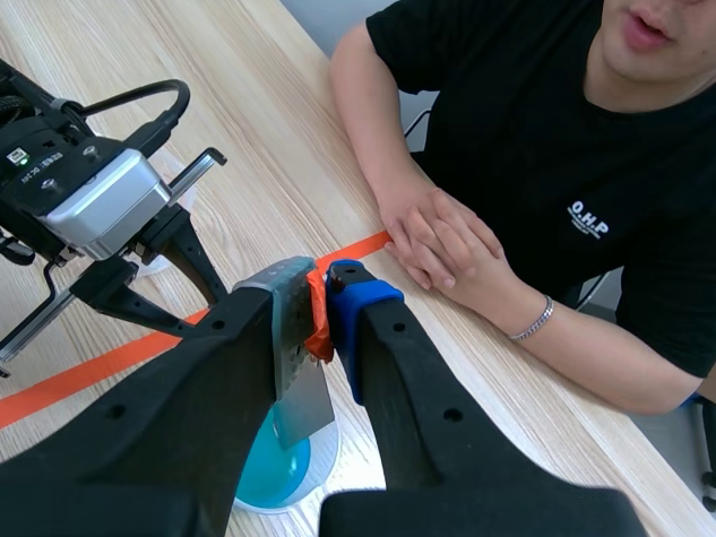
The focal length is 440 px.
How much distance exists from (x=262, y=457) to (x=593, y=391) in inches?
15.87

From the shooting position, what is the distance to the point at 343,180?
0.567 meters

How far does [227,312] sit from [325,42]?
92.4 centimetres

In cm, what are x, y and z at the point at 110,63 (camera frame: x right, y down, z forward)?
(-29.5, -24.4, 52.4)

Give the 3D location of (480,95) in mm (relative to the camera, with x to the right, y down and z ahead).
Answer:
(156, -222, 560)

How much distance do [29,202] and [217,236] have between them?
26.8 centimetres

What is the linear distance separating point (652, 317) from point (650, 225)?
0.361 ft

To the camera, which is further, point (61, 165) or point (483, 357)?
point (483, 357)

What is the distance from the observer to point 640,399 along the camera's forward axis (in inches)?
20.39

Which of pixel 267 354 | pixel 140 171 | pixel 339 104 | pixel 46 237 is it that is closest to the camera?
pixel 267 354

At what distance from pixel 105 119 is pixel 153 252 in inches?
12.32

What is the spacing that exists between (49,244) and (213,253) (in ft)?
0.687

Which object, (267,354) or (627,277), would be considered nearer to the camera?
(267,354)

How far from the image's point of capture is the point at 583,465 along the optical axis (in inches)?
18.82

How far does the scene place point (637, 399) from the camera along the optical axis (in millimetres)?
518

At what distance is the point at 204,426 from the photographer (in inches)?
3.07

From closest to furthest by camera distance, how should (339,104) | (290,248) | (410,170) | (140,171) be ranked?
(140,171)
(290,248)
(410,170)
(339,104)

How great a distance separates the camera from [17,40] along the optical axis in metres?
0.492

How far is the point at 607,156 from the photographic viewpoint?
498 mm

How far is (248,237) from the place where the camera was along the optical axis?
1.547 feet

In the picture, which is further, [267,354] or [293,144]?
[293,144]

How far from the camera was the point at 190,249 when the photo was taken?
0.262 m

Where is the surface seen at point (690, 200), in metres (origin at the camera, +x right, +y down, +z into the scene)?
(0.368, -0.075, 0.477)
